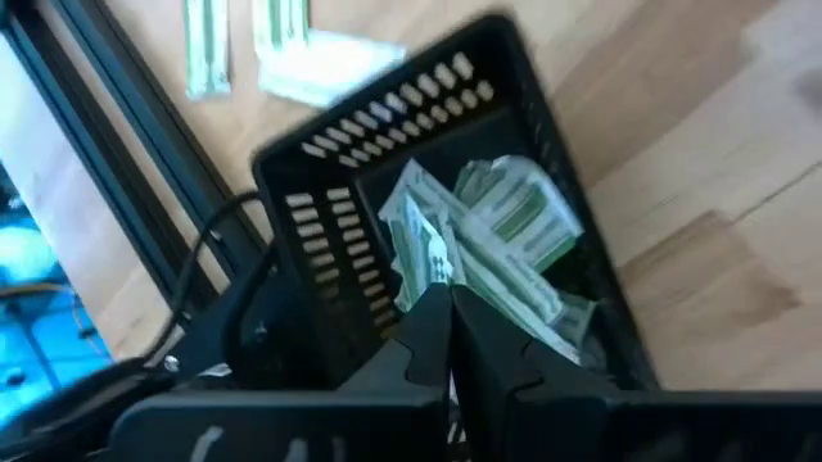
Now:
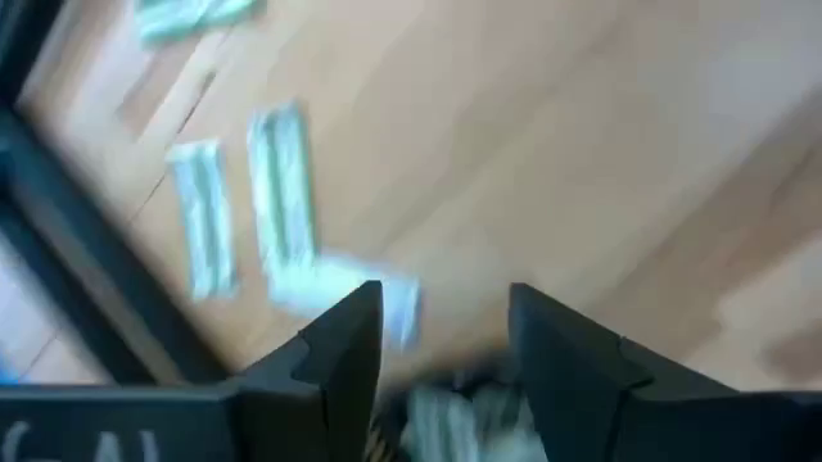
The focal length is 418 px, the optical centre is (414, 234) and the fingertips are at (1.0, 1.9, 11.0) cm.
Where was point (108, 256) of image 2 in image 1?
[110, 52]
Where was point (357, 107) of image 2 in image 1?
out of view
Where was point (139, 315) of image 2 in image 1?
[140, 127]
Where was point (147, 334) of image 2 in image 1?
[146, 148]
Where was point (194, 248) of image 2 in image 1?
[193, 34]
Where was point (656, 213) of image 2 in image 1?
out of view
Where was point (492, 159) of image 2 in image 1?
out of view
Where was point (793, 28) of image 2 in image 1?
out of view
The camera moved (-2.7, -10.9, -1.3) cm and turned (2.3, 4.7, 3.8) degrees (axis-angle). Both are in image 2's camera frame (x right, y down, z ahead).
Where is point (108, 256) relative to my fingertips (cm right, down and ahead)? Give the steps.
Match in image 1: (110, 52)
Lens distortion: small
With the camera's turn undone = (110, 52) rotated by (-2.3, -4.7, -3.8) degrees = (48, 83)
Disparity in y = 83 - 256 = -173 px
Pixels from centre = 83 - 234 = -151 px
Depth = (focal length * move down - pixels from centre * move ahead) / disparity = (418 * (-10.9) - (-151) * (-1.3)) / (-173) = (-4556.2 - 196.3) / (-173) = -4752.5 / (-173) = 27.5 cm
Right of the camera ≈ -20.4 cm
Down from the camera ≈ 1.4 cm
From the fingertips = (right, down, depth) - fingertips = (-20.4, 1.4, 27.5) - (1.0, 1.9, 11.0) = (-21.4, -0.5, 16.5) cm
Would closing now pinch that exact spot? no
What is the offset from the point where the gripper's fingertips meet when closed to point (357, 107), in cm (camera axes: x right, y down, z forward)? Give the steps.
Match in image 1: out of view, so can't triangulate
Estimated depth ≈ 21.5 cm
Right of the camera = (x - centre x) * depth / focal length = (357 - 414) * 21.5 / 418 = -2.9 cm
Down from the camera = (y - centre y) * depth / focal length = (107 - 234) * 21.5 / 418 = -6.5 cm
From the fingertips = (right, down, depth) - fingertips = (-2.9, -6.5, 21.5) - (1.0, 1.9, 11.0) = (-3.9, -8.4, 10.5) cm
Would closing now pinch that exact spot? no
